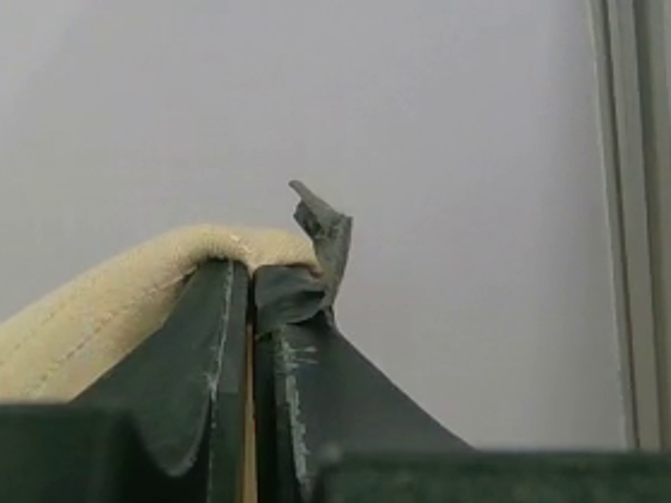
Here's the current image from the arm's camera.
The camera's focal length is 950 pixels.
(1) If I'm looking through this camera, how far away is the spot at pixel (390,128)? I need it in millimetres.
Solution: 559 mm
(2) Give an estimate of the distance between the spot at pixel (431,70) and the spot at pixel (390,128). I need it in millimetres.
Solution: 41 mm
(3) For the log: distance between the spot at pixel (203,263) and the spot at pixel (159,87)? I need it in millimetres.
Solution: 393 mm
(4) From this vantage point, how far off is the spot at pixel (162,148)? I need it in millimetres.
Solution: 529 mm
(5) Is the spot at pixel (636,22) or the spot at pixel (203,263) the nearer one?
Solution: the spot at pixel (203,263)
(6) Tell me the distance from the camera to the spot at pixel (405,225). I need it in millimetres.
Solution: 590 mm
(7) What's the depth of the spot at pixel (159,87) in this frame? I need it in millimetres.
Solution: 513 mm
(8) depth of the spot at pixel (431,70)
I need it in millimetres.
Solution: 549 mm
